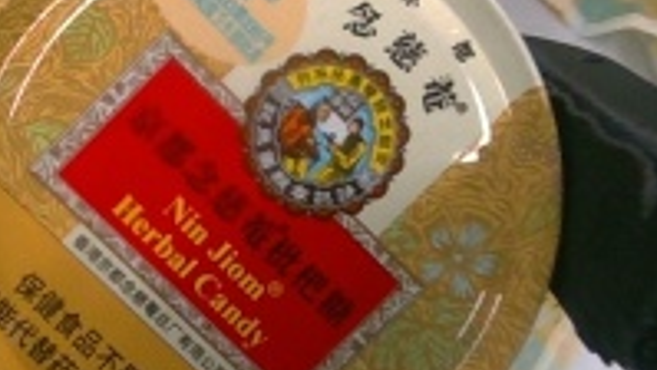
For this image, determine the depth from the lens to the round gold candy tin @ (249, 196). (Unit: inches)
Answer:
approx. 2.9 inches
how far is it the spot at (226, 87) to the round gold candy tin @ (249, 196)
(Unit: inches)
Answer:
approx. 0.4 inches
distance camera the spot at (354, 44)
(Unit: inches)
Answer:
approx. 2.9 inches
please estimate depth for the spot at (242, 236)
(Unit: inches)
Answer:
approx. 2.9 inches
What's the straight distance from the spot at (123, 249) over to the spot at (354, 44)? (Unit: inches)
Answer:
approx. 1.2 inches
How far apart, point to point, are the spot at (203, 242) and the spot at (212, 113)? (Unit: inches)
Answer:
approx. 0.5 inches
